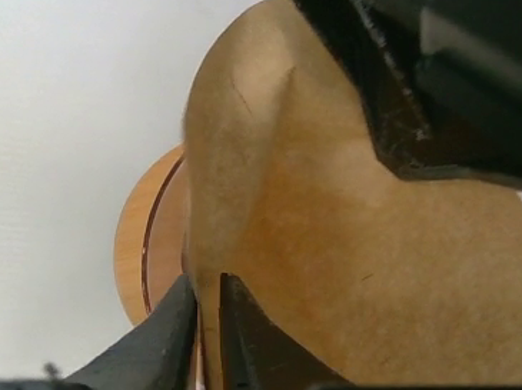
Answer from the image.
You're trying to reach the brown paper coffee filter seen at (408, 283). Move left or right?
Right.
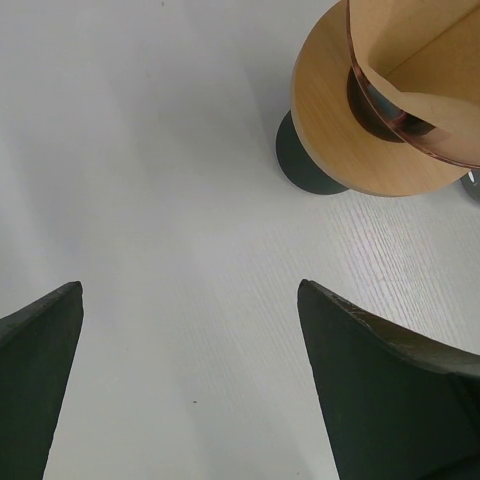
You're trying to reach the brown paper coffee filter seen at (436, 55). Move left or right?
Right.
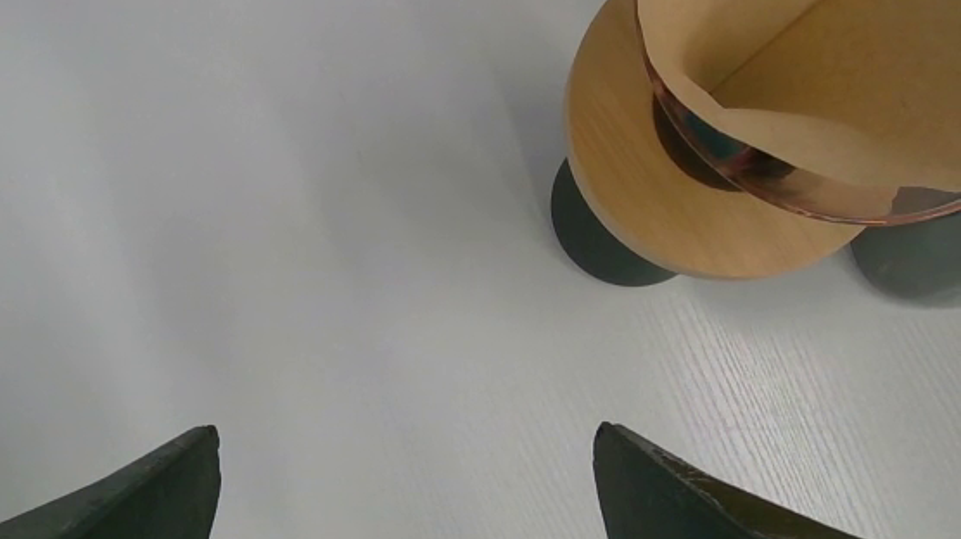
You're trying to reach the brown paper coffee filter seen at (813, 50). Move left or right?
Right.
